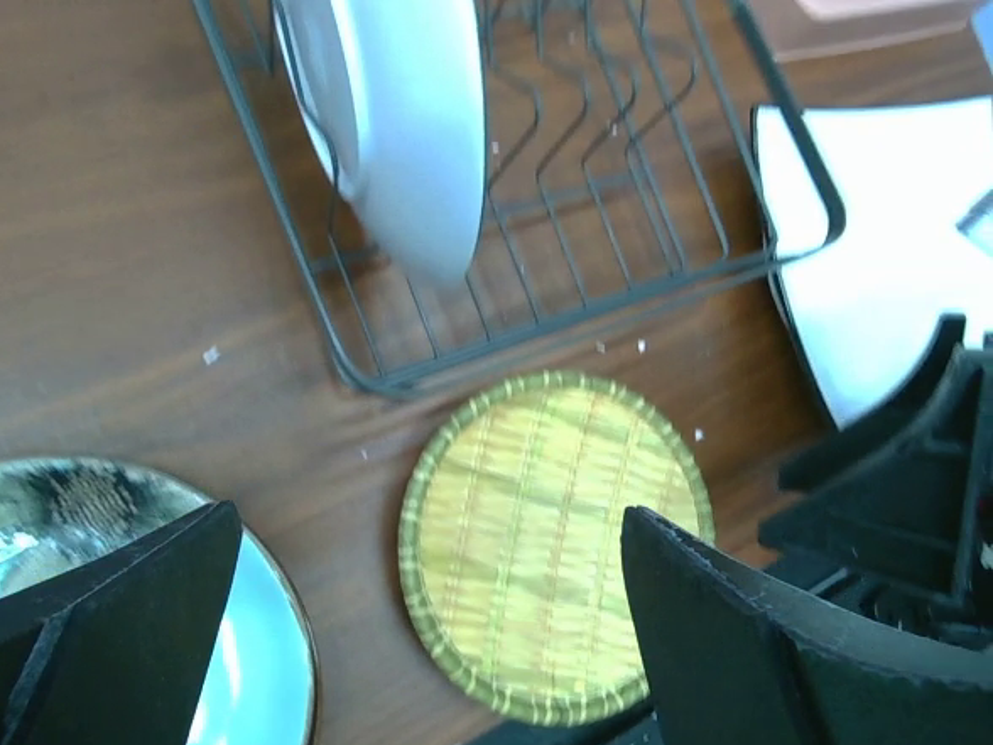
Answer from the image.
Input: I need to center on the rack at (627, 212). Shift left or right?
Output: right
Input: Would the rack remain out ahead of the end effector after it moves 210 mm forward?
Output: yes
